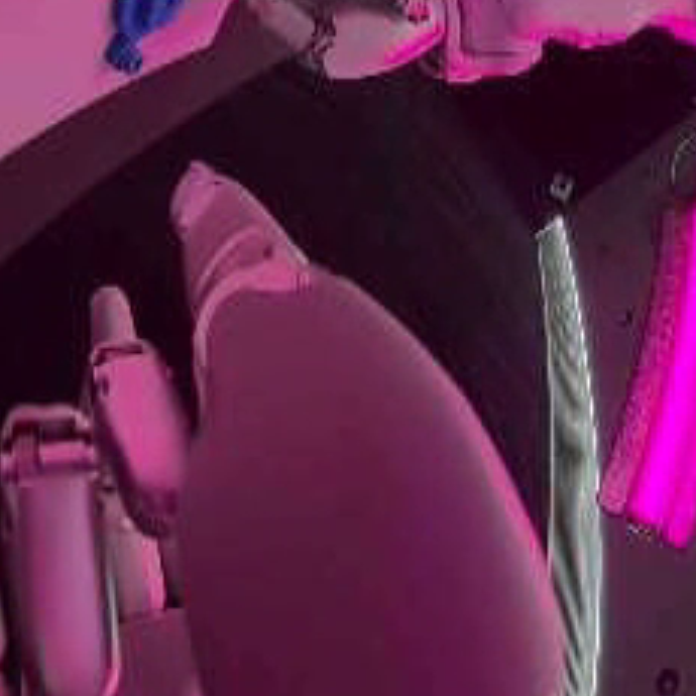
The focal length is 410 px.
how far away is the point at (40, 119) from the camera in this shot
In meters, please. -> Approx. 0.189 meters.
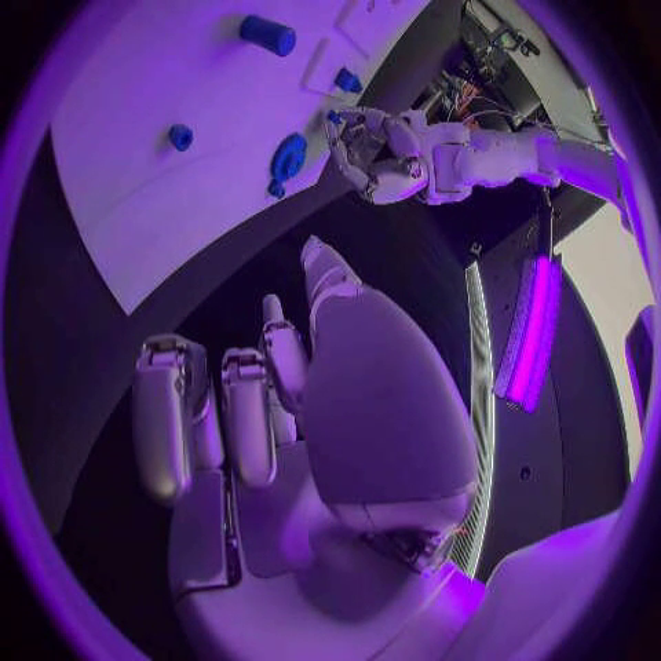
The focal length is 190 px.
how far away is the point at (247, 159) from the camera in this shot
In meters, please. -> Approx. 0.160 meters.
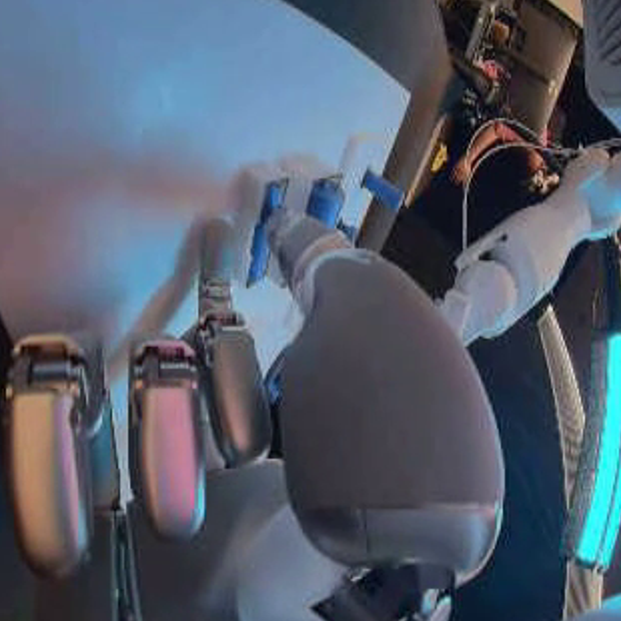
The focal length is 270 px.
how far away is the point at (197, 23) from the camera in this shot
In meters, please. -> Approx. 0.062 meters.
